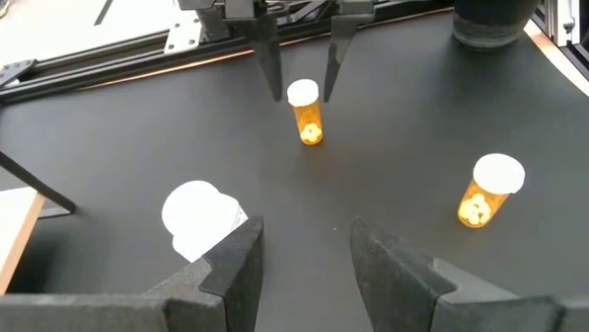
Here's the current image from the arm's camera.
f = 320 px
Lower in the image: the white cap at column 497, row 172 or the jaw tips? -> the jaw tips
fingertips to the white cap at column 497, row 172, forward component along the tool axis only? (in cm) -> 9.2 cm
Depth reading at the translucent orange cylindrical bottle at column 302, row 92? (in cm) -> 27.4 cm
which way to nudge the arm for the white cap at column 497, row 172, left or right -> right
